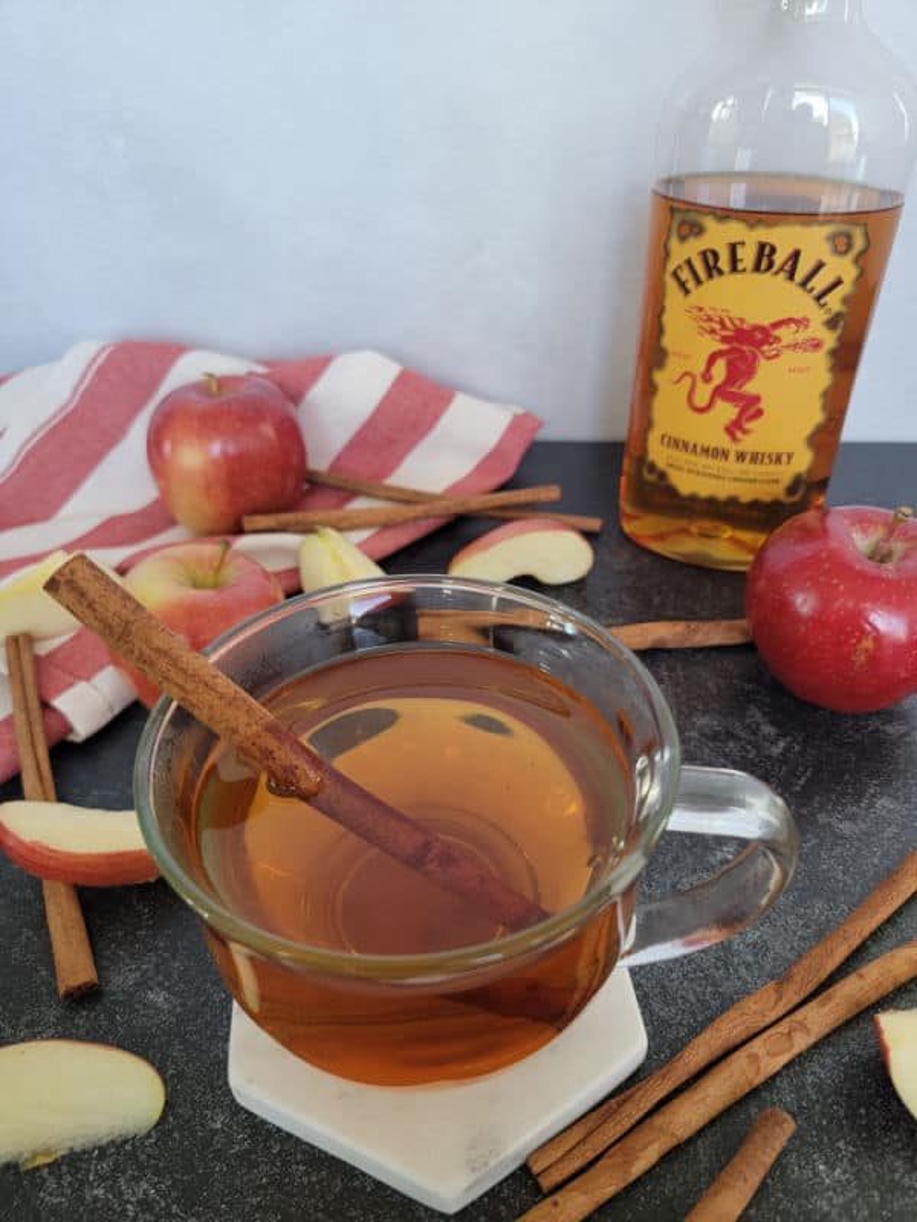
Q1. The amber liquid in bottle at (746, 355) is further than the cinnamon stick in mug at (274, 738) by how much? Roughly is fine. Spell it out.
A1. fourteen centimetres

Q2. Which one is farther, camera-wise: the apple slice at (526, 553) or the glass coffee mug at (479, 782)?
A2. the apple slice

Q3. Let me know the depth of the apple cider drink at (375, 905). Roughly is fine. Spell it out.
A3. twenty-nine centimetres

Q4. Estimate how far from the lens the surface at (375, 327) is. Roughly is fine. Spell it out.
A4. fifty-three centimetres

